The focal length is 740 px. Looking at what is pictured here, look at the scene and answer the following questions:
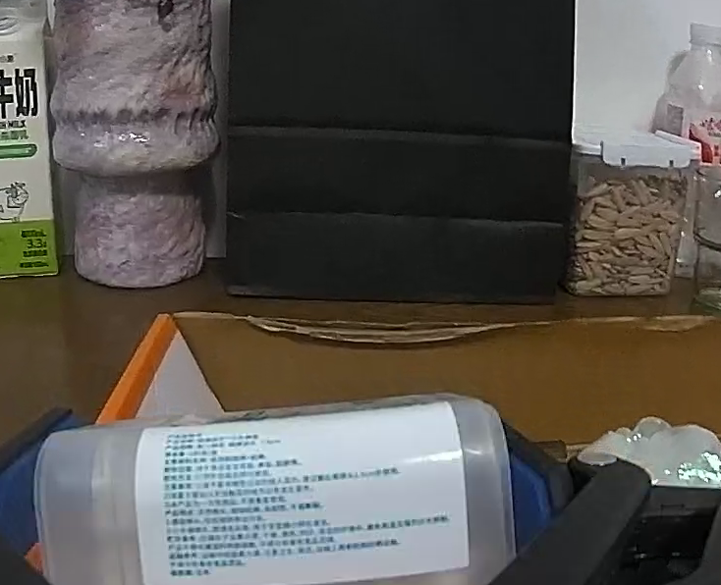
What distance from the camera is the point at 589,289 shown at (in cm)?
58.2

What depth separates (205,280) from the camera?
1.928 feet

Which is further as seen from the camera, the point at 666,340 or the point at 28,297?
the point at 28,297

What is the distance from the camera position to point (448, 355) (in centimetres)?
34.0

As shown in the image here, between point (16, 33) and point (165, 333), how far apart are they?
359 millimetres

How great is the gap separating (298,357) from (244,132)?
0.249m

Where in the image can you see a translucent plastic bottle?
(279,508)

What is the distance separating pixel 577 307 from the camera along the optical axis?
1.848ft

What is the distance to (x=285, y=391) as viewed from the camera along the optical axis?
342 mm

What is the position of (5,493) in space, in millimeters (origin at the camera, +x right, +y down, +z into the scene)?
(-60, 36, 113)

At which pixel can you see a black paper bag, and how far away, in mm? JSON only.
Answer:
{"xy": [401, 75], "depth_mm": 518}

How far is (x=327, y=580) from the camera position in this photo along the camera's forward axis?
4.27 inches

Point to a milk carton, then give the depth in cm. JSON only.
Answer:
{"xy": [10, 144], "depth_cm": 53.8}

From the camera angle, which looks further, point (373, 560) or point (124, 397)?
point (124, 397)

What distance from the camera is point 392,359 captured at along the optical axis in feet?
1.113

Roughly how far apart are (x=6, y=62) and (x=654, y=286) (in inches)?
22.11

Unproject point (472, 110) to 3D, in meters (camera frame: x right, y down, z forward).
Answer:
(0.084, -0.132, 0.525)

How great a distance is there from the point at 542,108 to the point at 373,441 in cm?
45.2

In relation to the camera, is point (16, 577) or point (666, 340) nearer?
point (16, 577)

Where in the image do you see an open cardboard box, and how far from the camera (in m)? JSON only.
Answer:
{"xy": [475, 359], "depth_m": 0.341}

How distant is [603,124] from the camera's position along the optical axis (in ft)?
2.115
